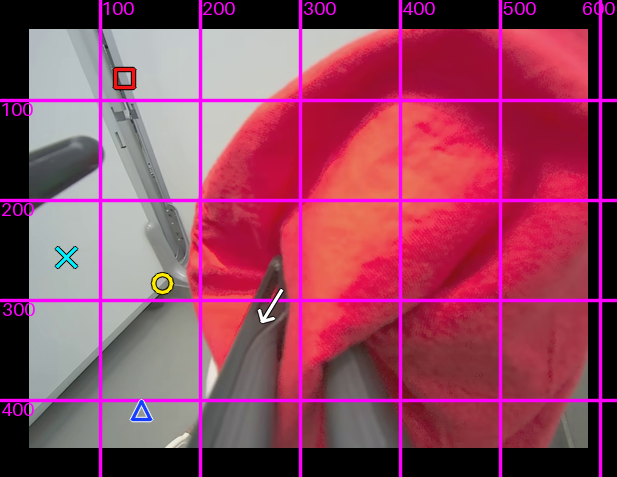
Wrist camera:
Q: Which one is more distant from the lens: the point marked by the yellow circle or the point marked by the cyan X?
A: The point marked by the yellow circle is the farther one.
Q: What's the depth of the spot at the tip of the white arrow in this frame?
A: Looks like 8.0 centimeters.
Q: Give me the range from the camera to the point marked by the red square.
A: It's roughly 67.9 centimeters from the lens.
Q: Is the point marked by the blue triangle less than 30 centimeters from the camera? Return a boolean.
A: False
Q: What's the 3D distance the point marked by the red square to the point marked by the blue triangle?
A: 71.8 centimeters or so.
